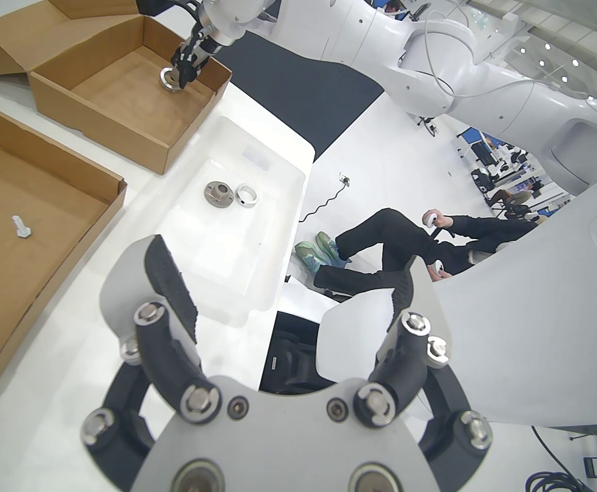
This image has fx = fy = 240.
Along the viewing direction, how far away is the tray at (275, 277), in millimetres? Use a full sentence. Measured from the camera, the tray at (275, 277) is 366 mm away.
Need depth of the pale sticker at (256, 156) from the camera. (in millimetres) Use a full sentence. The pale sticker at (256, 156) appears at a camera distance of 459 mm.
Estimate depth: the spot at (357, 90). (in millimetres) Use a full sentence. Looking through the camera, the spot at (357, 90) is about 1009 mm away.
